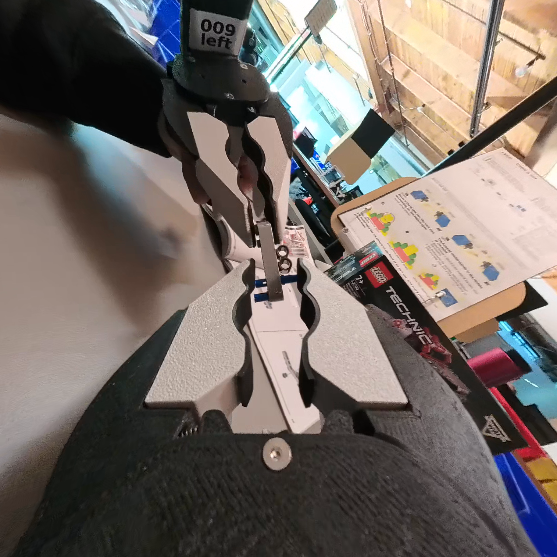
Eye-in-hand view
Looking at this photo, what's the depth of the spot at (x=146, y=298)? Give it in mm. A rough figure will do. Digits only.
178
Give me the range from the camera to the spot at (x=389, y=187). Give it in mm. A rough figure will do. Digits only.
564
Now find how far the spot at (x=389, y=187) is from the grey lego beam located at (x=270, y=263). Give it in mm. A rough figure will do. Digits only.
537
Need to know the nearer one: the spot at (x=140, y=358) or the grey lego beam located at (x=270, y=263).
spot at (x=140, y=358)
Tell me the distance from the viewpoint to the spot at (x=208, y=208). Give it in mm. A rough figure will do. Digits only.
319
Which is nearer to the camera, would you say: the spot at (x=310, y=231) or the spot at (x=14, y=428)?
spot at (x=14, y=428)
